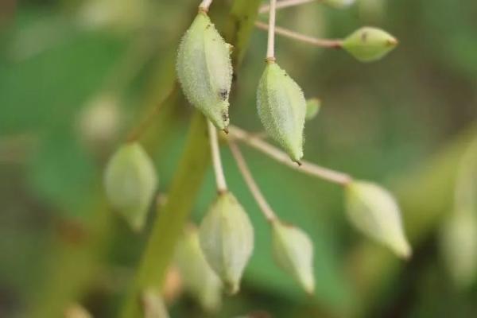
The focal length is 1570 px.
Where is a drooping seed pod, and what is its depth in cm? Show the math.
Position in the image: (206, 70)
Edges: (197, 14), (217, 127)
Size in the image = √((217 − 197)² + (127 − 14)²) = 115 px
Real size ≈ 1.4 cm
Depth = focal length × real size / size in the image = 1570 × 1.4 / 115 = 19.1 cm
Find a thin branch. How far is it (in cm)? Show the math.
Position in the image: (286, 159)
Edges: (229, 132), (347, 183)
Size in the image = √((347 − 229)² + (183 − 132)²) = 129 px
Real size ≈ 1.8 cm
Depth = focal length × real size / size in the image = 1570 × 1.8 / 129 = 21.9 cm
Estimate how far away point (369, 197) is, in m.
0.232
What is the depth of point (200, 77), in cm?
19.4
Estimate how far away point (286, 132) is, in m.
0.196
